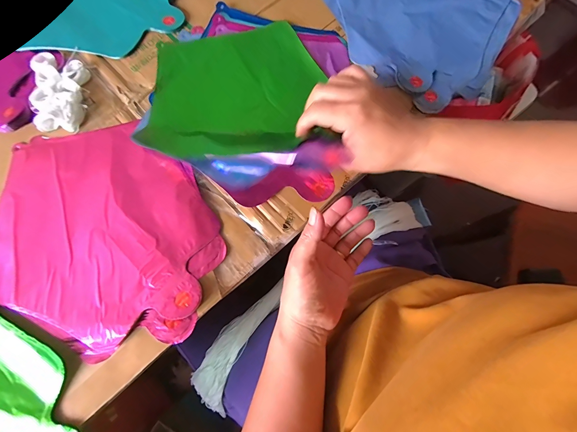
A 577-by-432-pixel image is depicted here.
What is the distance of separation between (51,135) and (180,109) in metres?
0.158

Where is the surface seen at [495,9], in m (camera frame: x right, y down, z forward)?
(0.279, -0.279, 0.386)

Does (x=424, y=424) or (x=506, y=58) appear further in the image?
(x=506, y=58)

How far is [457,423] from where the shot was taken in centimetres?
14.7

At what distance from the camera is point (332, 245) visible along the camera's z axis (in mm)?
324

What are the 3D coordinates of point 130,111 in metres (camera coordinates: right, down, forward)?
(-0.189, -0.126, 0.343)

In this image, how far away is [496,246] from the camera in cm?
85.6

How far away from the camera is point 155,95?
0.337 m

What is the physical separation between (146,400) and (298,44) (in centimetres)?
89.1

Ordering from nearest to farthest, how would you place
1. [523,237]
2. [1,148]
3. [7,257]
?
[7,257] → [1,148] → [523,237]

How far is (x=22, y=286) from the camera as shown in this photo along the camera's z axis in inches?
11.13

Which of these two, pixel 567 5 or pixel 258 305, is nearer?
pixel 258 305

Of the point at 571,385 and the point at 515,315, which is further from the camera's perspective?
the point at 515,315

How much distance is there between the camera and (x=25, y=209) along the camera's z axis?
0.306 meters

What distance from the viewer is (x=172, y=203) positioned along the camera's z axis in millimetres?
304

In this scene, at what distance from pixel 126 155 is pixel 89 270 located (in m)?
0.129

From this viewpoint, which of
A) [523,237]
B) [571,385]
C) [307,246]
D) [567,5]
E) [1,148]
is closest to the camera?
[571,385]

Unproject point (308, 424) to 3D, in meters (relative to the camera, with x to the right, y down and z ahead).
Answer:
(0.017, 0.183, 0.250)

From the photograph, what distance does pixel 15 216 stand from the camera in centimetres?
30.4

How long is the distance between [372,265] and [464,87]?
10.18 inches

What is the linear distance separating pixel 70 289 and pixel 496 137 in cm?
42.8

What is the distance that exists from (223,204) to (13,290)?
0.715 ft

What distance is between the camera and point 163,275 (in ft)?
0.920
